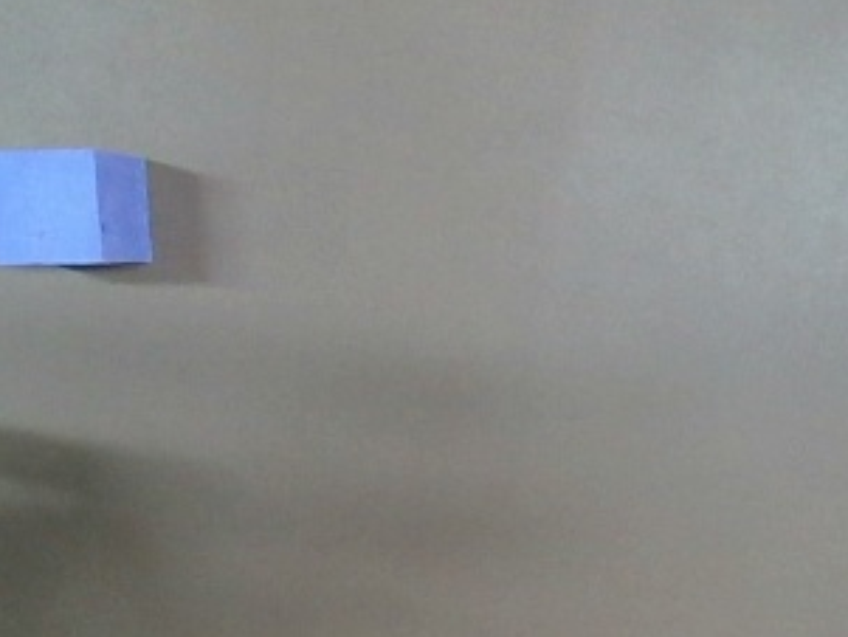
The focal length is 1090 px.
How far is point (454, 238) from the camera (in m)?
0.62
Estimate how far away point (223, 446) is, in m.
0.64
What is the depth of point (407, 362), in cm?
62.8
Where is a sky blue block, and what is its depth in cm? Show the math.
Location: (66, 204)
Edges: (67, 147), (67, 266)
Apparent span = 266 − 147 = 119 px
Actual span ≈ 6.1 cm
Distance = focal length × actual span / apparent span = 1090 × 6.1 / 119 = 55.9 cm
